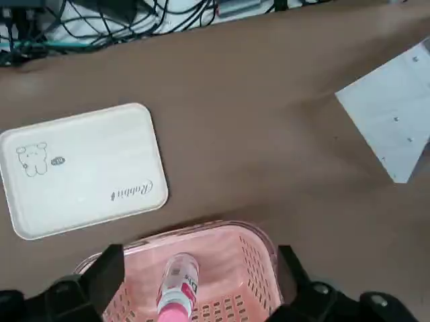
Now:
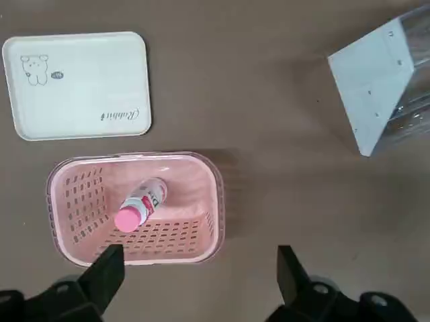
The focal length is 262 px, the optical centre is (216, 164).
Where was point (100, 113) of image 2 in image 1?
[109, 192]
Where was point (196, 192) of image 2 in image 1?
[231, 261]
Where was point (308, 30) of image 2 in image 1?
[310, 71]
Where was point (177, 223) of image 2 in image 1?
[217, 303]
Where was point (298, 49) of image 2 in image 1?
[305, 91]
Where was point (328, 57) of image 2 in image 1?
[336, 93]
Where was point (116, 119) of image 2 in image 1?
[128, 196]
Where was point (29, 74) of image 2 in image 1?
[26, 166]
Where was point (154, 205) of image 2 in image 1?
[194, 291]
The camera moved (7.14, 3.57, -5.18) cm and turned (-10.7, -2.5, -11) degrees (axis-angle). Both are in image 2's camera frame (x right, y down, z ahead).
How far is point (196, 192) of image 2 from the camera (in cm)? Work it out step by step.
Match in image 1: (231, 261)
Lens distortion: small
With the camera's turn undone = (231, 261) rotated by (10.7, 2.5, 11) degrees = (228, 211)
Shift in x = 228 - 196 = 32 px
Pixels from centre = 228 - 216 = 12 px
Depth = (focal length * move right - pixels from centre * move ahead) / shift = (262 * 7.14 - 12 * (-5.18)) / 32 = (1870.68 - (-62.16)) / 32 = 1932.84 / 32 = 60.4 cm
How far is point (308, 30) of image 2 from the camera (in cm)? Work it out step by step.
Match in image 1: (310, 71)
Lens distortion: small
With the camera's turn undone = (310, 71) rotated by (10.7, 2.5, 11) degrees = (354, 33)
Shift in x = 354 - 308 = 46 px
Pixels from centre = 354 - 216 = 138 px
Depth = (focal length * move right - pixels from centre * move ahead) / shift = (262 * 7.14 - 138 * (-5.18)) / 46 = (1870.68 - (-714.84)) / 46 = 2585.52 / 46 = 56.2 cm
